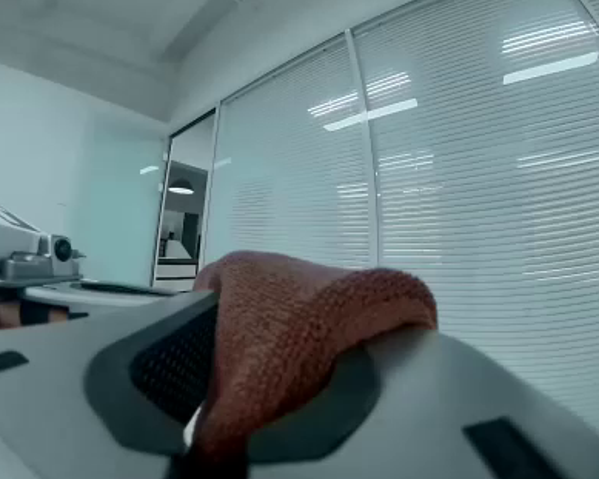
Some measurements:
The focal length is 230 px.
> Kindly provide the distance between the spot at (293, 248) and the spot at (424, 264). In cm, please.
Straight line: 55.1cm.
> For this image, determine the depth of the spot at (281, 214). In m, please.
Its depth is about 1.157m.
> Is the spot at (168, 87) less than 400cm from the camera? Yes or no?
yes
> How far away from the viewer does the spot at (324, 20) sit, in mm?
The depth is 933mm.
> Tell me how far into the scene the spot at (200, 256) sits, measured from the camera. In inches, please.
It's 58.5in away.
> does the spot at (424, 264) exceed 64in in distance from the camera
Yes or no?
no
